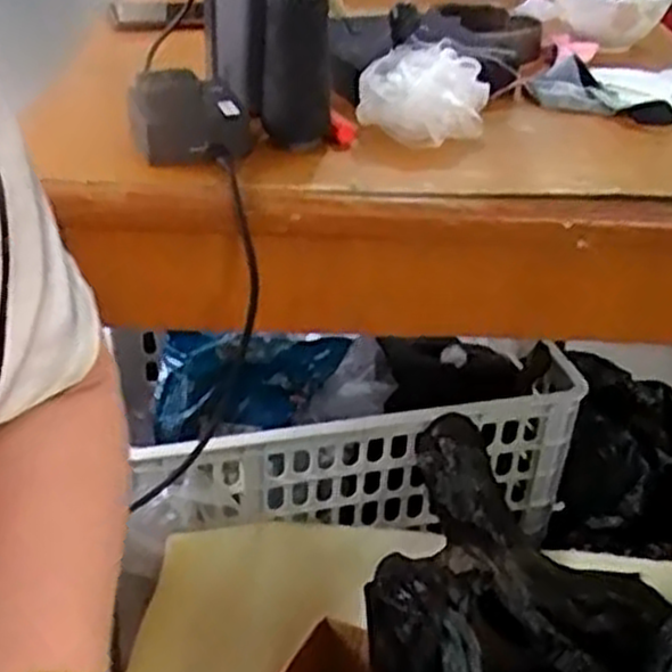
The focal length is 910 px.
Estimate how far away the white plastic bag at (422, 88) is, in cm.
68.3
